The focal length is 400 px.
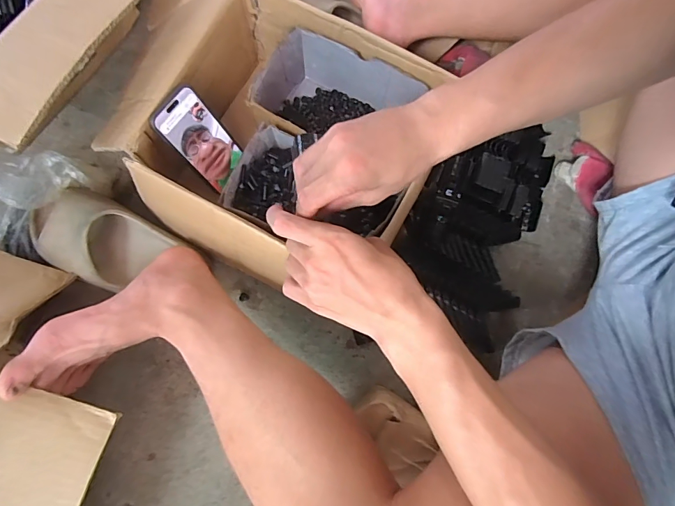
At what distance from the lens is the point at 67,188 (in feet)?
1.72

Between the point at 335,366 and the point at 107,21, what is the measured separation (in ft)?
1.67

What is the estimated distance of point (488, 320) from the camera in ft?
1.82

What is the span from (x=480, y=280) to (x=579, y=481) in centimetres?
29.7

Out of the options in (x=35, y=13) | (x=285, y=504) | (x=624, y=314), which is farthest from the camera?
(x=35, y=13)

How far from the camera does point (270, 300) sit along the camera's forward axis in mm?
551

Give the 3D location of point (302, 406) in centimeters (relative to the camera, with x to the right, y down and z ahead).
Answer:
(-3.1, 13.5, 35.0)

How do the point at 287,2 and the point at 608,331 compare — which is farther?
the point at 287,2

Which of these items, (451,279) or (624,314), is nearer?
(624,314)

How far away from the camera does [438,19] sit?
55.0cm

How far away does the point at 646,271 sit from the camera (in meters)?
0.43

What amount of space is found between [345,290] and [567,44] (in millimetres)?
252

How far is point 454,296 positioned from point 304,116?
34.8 centimetres

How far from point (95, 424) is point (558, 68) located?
514mm

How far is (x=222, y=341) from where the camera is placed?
0.40m

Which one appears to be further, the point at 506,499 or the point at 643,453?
the point at 643,453

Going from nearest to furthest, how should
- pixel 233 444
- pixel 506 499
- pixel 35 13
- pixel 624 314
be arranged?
pixel 506 499 < pixel 233 444 < pixel 624 314 < pixel 35 13

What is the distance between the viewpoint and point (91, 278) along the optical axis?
0.48m

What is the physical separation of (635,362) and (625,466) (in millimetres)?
104

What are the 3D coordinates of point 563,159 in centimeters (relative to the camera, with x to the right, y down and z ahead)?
(35.5, -14.9, 63.0)

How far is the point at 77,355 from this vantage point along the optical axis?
0.41 metres

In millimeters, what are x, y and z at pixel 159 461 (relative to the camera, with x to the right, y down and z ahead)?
(-221, 257, 491)

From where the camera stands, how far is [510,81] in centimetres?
31.1
